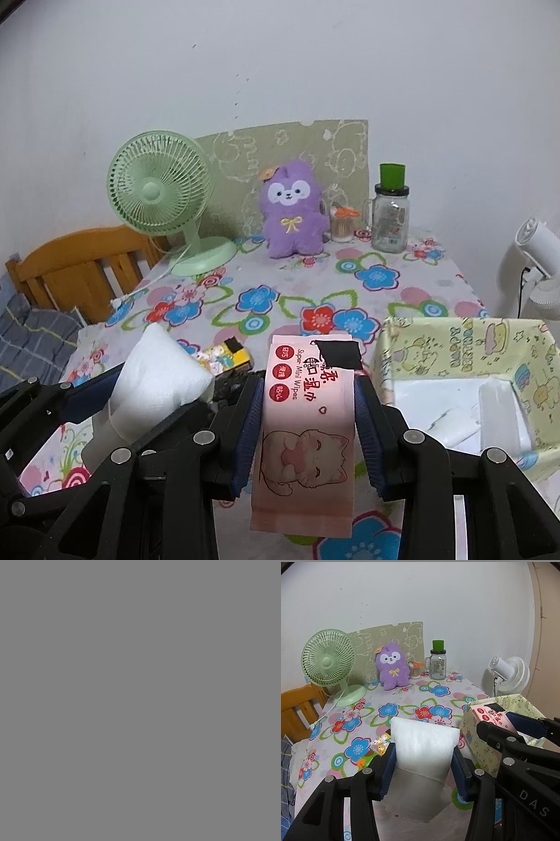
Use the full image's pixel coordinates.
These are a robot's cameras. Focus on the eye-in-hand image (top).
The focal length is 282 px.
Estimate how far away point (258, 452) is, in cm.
10.3
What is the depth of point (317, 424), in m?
0.108
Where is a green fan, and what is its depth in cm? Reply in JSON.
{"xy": [160, 197], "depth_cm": 43.2}
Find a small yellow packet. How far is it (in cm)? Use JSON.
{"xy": [224, 359], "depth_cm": 34.6}
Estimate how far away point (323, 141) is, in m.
0.570
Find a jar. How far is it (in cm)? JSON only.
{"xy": [390, 219], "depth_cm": 53.7}
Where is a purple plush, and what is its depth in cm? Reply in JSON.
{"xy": [292, 210], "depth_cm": 56.1}
